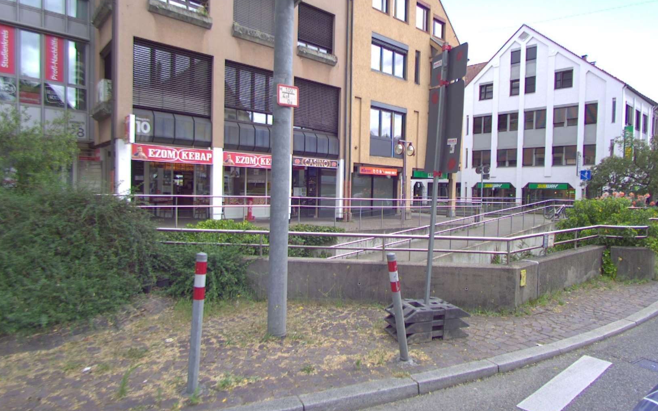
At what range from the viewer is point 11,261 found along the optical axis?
171 inches

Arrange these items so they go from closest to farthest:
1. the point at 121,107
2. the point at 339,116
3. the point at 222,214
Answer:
the point at 121,107 < the point at 222,214 < the point at 339,116

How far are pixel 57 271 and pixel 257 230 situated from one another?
32.2 ft

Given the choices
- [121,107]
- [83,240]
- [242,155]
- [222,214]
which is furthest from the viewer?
[222,214]

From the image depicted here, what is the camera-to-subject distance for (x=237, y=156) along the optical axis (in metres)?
16.1

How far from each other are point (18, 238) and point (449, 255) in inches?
542

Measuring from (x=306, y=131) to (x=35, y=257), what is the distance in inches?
581

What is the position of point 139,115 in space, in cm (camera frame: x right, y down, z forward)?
(-646, -298, 1375)

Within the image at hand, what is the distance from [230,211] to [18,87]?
9.11 m

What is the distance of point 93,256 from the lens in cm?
451

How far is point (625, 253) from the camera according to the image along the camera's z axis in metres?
7.32

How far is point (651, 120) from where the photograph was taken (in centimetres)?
3777

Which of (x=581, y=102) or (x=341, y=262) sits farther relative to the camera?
(x=581, y=102)

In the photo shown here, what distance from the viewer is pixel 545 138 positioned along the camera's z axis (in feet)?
118

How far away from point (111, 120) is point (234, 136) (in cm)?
438

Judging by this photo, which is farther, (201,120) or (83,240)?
(201,120)

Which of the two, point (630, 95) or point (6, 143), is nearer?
point (6, 143)

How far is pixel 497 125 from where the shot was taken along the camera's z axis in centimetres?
3899

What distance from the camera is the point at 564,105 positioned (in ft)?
114

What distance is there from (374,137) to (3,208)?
58.8 feet

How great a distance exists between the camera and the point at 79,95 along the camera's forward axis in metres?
17.5

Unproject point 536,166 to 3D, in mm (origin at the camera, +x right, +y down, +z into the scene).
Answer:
(19091, -3480, 36560)

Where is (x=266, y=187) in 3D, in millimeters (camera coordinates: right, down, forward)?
(-3478, -936, 22267)
